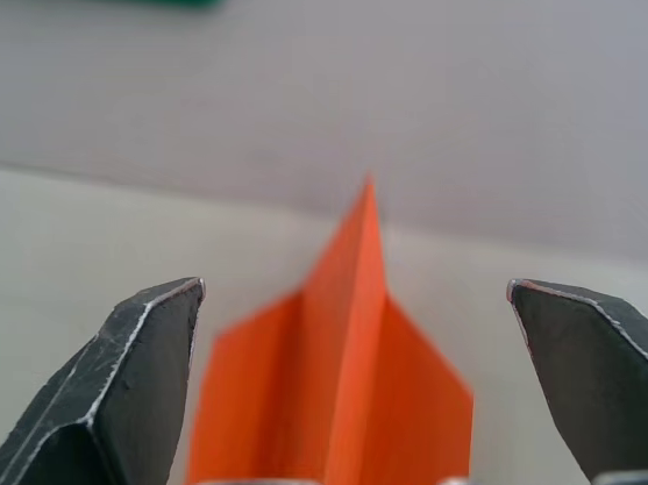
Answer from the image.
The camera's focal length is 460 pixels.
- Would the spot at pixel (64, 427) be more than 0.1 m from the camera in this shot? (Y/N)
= N
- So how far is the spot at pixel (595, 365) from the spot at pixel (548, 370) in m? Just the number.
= 0.017
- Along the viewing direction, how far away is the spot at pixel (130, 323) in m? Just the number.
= 0.071
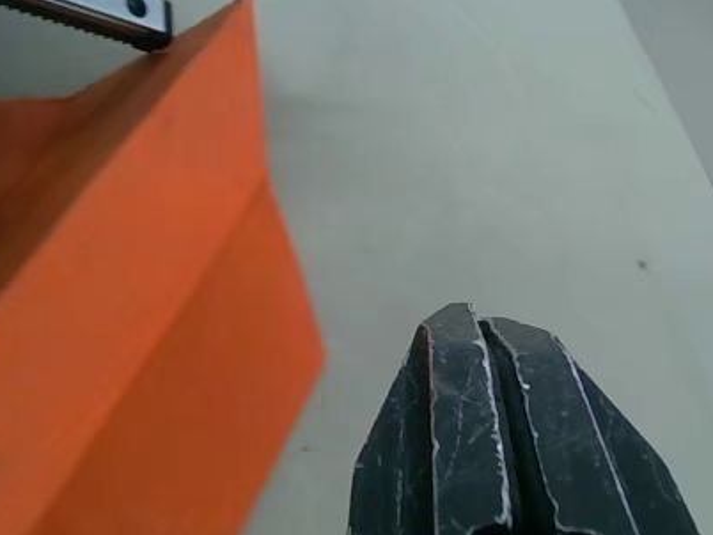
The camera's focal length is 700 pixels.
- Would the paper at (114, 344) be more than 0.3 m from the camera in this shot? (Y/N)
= N
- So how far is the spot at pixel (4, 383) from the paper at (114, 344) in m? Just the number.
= 0.022
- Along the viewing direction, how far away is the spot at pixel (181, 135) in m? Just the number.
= 0.144
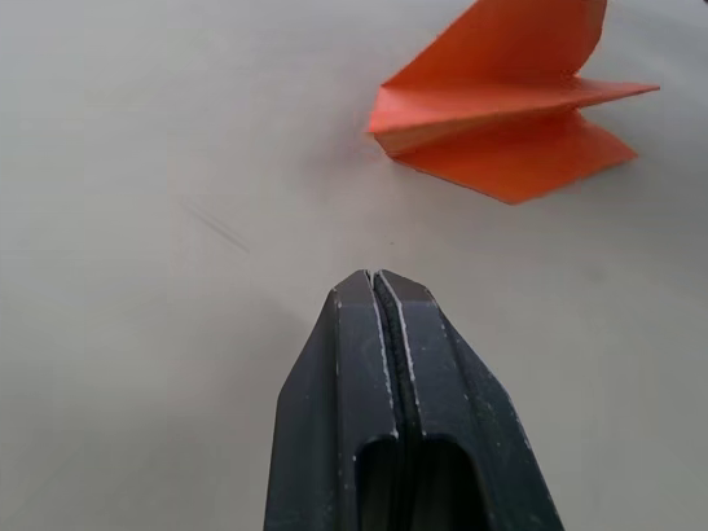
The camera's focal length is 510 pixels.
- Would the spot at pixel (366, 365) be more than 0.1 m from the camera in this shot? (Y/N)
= N
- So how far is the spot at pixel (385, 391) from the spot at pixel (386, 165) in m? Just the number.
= 0.137
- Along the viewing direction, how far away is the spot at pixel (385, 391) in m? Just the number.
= 0.062
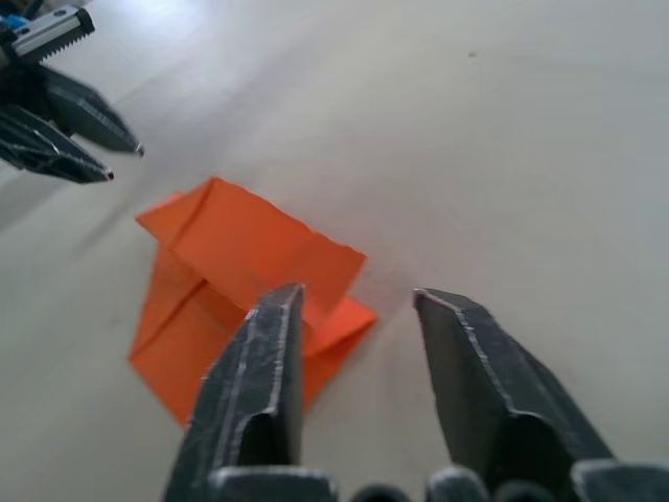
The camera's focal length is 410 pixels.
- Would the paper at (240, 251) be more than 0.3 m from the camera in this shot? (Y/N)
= N
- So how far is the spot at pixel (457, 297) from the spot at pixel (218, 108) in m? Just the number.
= 0.242
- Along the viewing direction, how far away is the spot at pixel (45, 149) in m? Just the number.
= 0.185
